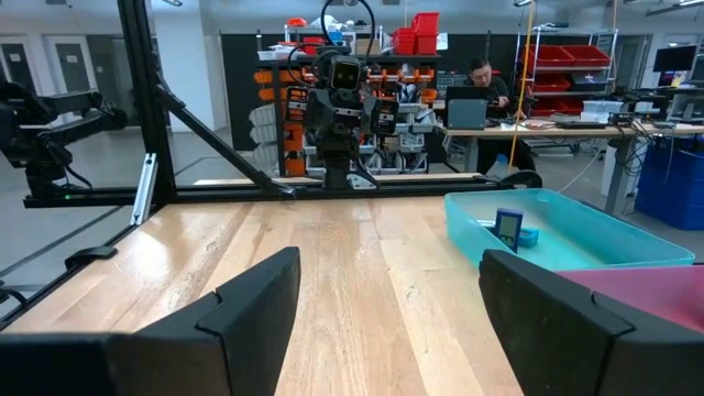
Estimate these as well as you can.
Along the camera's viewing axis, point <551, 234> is fifty-seven centimetres out.
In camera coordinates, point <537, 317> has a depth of eight centimetres.
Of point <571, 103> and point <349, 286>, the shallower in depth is point <349, 286>.
